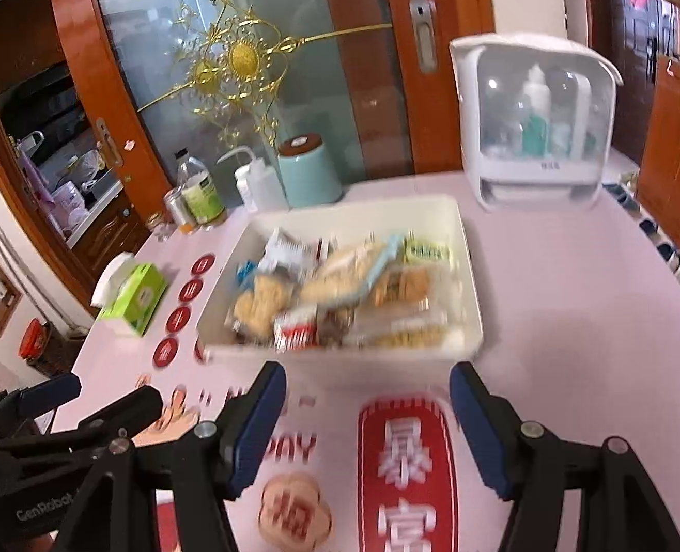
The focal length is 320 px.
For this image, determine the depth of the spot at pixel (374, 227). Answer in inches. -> It's 18 inches away.
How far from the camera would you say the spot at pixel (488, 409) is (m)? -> It's 0.09 meters away.
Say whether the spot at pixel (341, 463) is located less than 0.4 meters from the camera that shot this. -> yes
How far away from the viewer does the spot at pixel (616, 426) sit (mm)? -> About 210 millimeters from the camera.
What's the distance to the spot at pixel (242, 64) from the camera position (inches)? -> 20 inches or so.
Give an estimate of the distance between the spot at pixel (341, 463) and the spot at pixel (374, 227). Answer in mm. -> About 324 millimeters.
